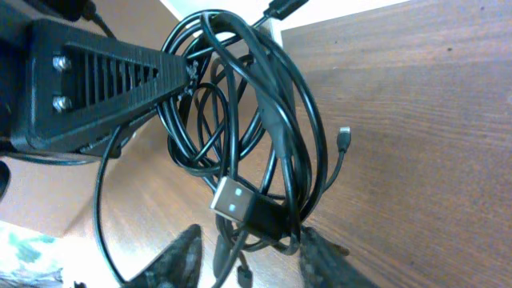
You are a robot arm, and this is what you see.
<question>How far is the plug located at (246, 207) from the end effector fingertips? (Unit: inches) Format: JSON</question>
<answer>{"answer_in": 0.6}</answer>
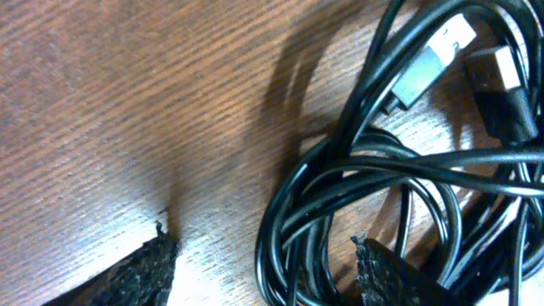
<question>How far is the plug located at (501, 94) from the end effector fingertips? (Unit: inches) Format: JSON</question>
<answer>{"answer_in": 3.4}</answer>
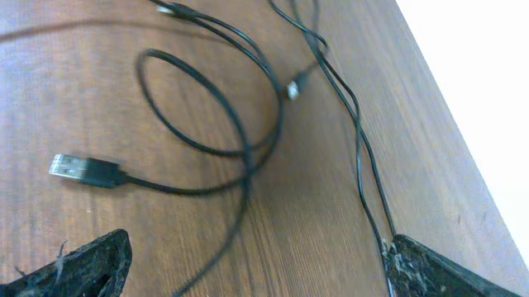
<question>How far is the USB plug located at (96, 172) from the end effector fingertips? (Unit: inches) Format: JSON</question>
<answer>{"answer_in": 4.2}</answer>
